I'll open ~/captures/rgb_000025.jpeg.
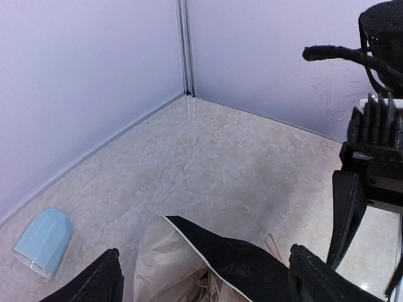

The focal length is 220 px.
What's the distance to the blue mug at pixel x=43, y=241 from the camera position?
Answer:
About 10.4 inches
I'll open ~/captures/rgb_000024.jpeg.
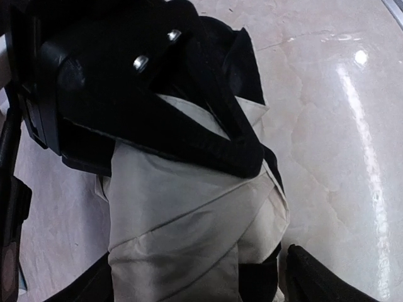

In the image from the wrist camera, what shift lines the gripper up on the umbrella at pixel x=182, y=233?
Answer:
0.3 inches to the left, 1.1 inches up
